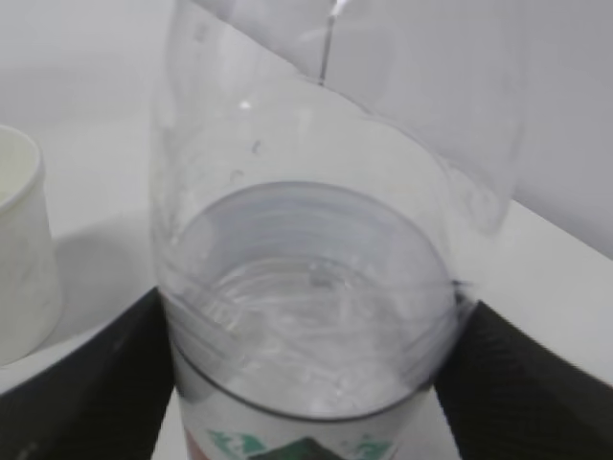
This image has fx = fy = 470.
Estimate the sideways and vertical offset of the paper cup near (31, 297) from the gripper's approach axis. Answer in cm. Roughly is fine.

The gripper should go 11 cm left and 4 cm down.

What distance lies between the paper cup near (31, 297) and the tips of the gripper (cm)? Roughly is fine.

14 cm away.

